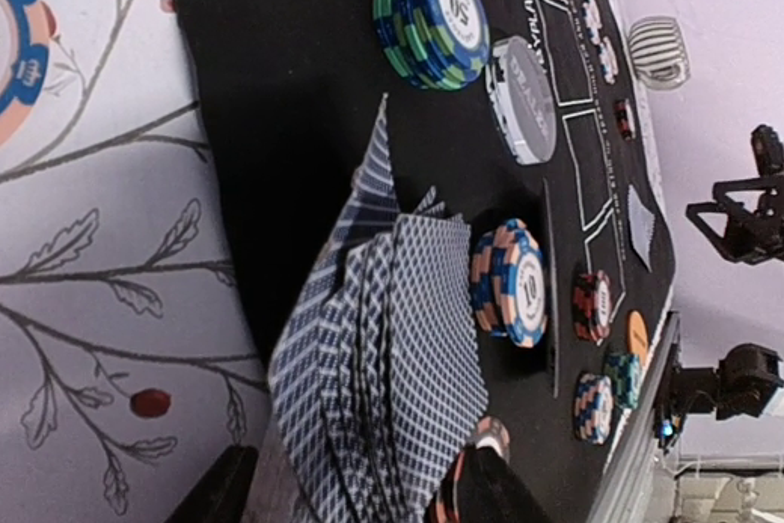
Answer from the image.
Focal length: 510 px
What is the forward (approach-axis) distance from the jaw tips to the orange disc?
[a] 9.3 in [b] 40.1 in [c] 19.3 in
[a] 9.3 in
Relative to the hand, does the orange disc fall on the left or right?
[a] right [b] left
[a] right
